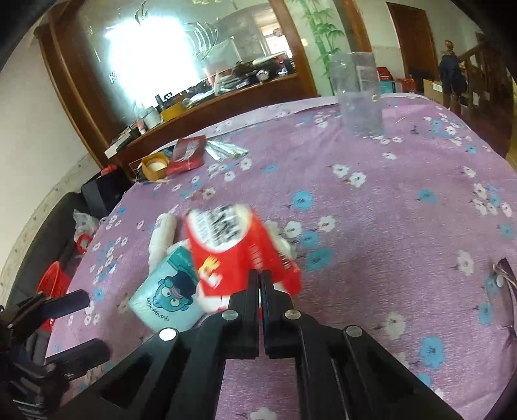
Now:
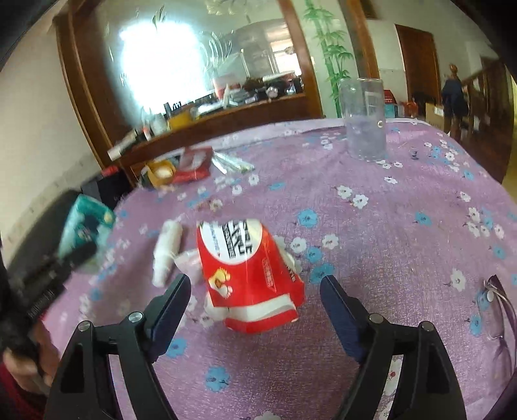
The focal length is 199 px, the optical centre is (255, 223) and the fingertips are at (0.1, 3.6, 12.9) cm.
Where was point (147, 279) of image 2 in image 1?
[144, 274]
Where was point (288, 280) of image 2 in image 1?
[280, 267]
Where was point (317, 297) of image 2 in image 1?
[314, 285]
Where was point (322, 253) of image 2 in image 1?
[318, 236]
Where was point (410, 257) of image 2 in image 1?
[414, 238]
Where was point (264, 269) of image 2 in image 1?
[252, 255]
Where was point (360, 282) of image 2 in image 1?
[359, 267]
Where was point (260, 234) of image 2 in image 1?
[248, 219]
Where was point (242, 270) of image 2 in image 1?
[229, 257]
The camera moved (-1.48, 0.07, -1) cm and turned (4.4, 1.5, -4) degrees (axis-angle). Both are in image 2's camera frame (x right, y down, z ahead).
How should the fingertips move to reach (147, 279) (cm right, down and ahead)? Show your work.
In image 1: (144, 274)
Lens distortion: too large to triangulate
Depth by eye ≈ 22.8 cm
Right of the camera ≈ -14.2 cm
Down from the camera ≈ 7.5 cm
From the fingertips = (right, down, depth) - fingertips = (-14.2, 7.5, 22.8) - (0.1, 3.6, 12.9) = (-14.3, 3.9, 9.9) cm
Between the fingers? no
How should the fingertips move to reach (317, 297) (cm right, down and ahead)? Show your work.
In image 1: (314, 285)
Lens distortion: too large to triangulate
Depth by eye ≈ 15.8 cm
Right of the camera ≈ 5.5 cm
Down from the camera ≈ 6.5 cm
From the fingertips = (right, down, depth) - fingertips = (5.5, 6.5, 15.8) - (0.1, 3.6, 12.9) = (5.4, 2.9, 2.9) cm
Between the fingers? no
